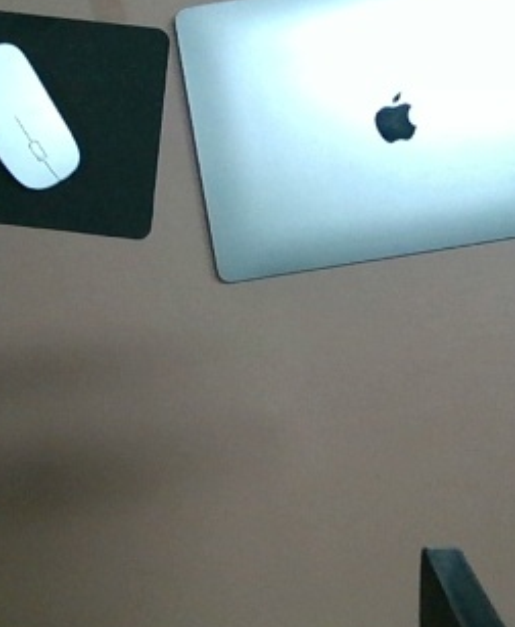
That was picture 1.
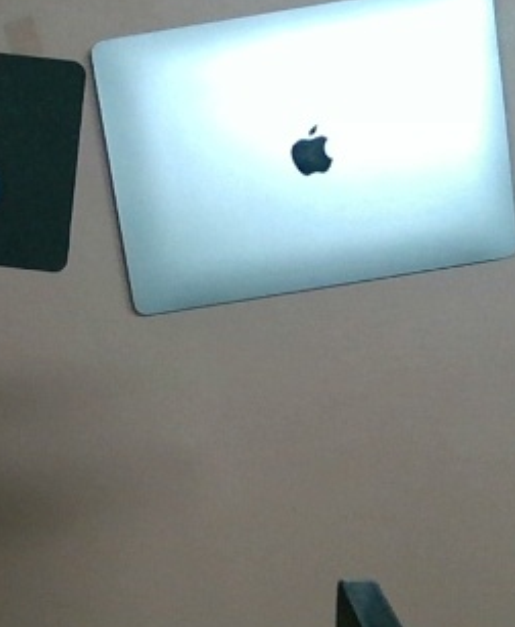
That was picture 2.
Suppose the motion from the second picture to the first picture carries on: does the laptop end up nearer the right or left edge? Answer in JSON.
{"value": "right"}
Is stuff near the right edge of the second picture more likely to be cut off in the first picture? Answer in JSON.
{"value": "yes"}
